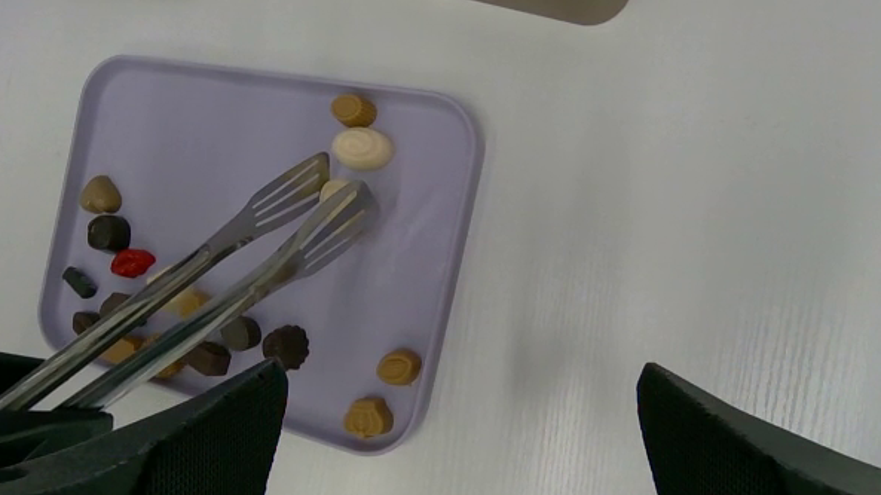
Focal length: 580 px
The along-axis distance from the fingertips to the lilac tray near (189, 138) works out to 262mm.
Laterally, the chocolate near (287, 344) lies away from the gripper tips by 110mm left.
Relative to the gripper, the lilac tray is on the left.
The remaining forward travel before the fingers are even with the chocolate near (287, 344) is 127mm.
